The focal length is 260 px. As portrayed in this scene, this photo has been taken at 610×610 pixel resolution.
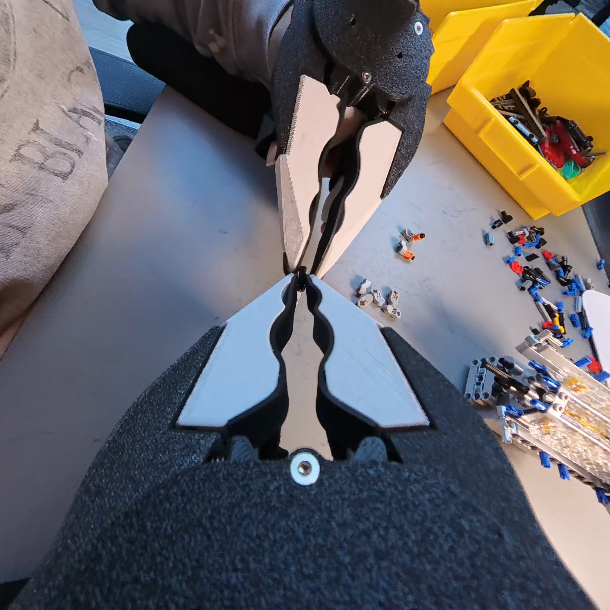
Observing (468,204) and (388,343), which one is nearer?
(388,343)

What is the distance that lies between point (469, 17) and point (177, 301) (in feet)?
1.297

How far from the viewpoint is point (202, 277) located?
18.9 cm

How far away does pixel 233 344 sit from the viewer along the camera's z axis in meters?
0.088

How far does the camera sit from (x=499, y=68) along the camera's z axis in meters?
0.347

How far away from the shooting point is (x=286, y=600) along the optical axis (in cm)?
3.7

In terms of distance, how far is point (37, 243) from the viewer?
144mm

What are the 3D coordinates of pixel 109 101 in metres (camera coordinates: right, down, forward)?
(-0.243, -0.253, 0.319)

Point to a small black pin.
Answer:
(301,280)

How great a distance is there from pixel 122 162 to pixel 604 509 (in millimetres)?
492

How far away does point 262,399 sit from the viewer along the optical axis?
0.228 feet

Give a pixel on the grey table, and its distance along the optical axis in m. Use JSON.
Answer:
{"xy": [198, 214], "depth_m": 0.205}

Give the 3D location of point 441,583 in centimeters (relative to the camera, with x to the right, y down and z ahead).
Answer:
(2.1, 4.2, 3.9)

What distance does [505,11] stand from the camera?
30.1 centimetres

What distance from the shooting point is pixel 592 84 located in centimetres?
40.8

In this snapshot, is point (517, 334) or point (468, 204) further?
point (468, 204)

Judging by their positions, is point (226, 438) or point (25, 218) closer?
point (226, 438)

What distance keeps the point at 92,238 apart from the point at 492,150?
17.20 inches

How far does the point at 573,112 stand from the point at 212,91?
1.947ft
